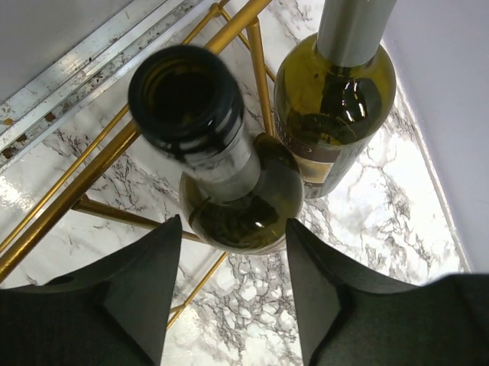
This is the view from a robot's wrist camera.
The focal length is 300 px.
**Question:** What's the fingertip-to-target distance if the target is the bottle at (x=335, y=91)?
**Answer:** 8.9 cm away.

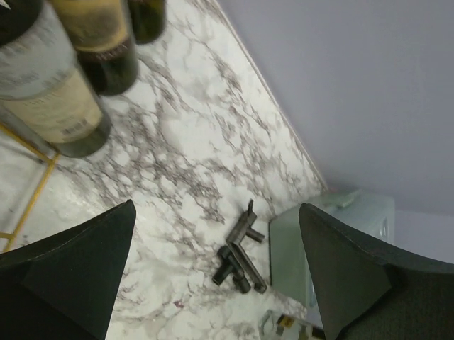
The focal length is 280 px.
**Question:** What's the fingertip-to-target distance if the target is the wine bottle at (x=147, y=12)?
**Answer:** 27.9 cm away.

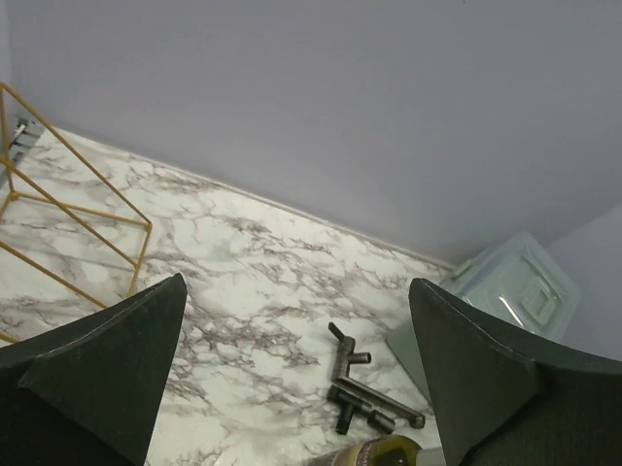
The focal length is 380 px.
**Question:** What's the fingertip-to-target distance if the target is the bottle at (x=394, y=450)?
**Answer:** 37.4 cm away.

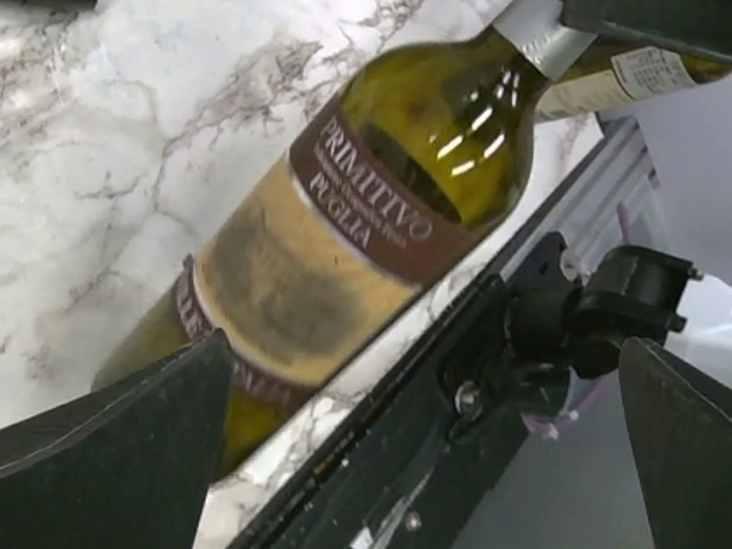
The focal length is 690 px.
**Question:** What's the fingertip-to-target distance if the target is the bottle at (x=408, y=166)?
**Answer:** 8.3 cm away.

